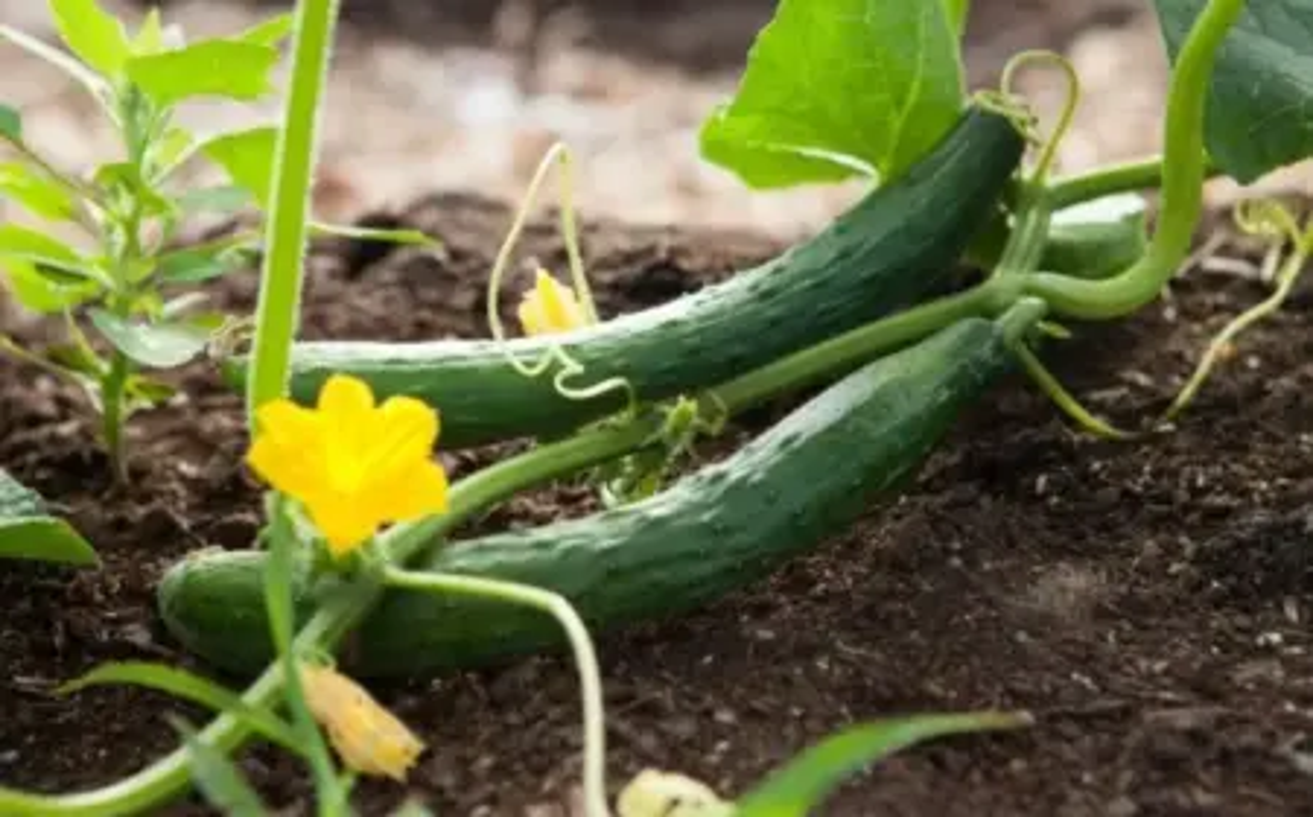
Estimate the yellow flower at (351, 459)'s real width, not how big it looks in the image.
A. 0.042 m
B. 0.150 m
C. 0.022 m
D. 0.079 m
A

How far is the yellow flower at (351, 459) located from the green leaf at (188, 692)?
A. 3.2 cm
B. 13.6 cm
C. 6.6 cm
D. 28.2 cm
C

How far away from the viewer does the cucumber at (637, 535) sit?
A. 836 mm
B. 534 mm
A

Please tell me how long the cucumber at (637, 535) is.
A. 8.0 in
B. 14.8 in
A

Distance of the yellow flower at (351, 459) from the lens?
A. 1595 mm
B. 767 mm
B

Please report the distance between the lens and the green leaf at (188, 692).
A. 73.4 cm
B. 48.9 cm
A

